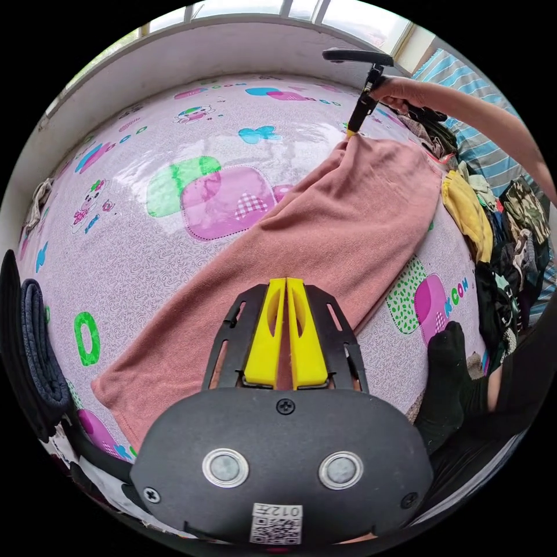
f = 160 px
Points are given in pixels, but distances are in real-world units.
Pixel (394, 194) and pixel (303, 370) sit about 37 centimetres from each other.
From the lens, pixel (394, 402) is about 17 centimetres away.
From the lens, pixel (380, 319) is about 20 centimetres away.
From the lens, pixel (179, 317) is about 16 centimetres away.
The camera depth at pixel (216, 228) is 19 centimetres.
From the camera's viewpoint, the closer of pixel (328, 345) and pixel (394, 194) is pixel (328, 345).
The segment joining pixel (328, 345) and pixel (216, 228) has a length of 19 centimetres.
The estimated distance from pixel (394, 402) to pixel (179, 317) is 32 centimetres.
